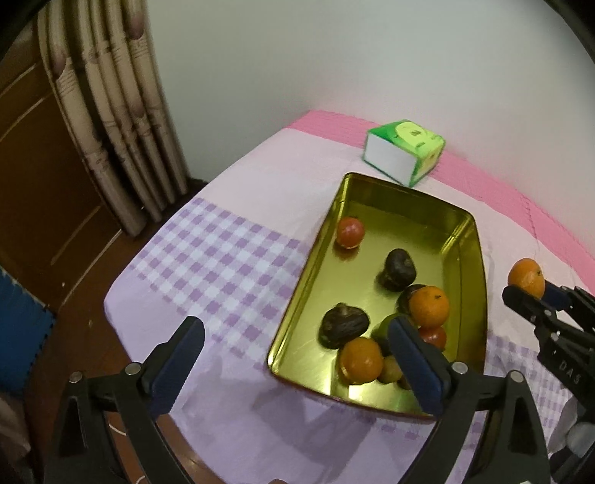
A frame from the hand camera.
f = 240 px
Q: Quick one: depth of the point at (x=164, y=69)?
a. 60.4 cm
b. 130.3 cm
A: a
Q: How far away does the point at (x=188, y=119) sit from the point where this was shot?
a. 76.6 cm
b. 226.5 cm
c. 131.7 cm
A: a
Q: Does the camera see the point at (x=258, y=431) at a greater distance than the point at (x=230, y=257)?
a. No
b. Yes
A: a
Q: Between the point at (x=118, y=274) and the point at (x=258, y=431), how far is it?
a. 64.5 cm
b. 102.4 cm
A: b
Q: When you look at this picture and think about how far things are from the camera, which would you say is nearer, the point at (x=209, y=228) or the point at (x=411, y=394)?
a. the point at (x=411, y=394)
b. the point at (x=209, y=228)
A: a
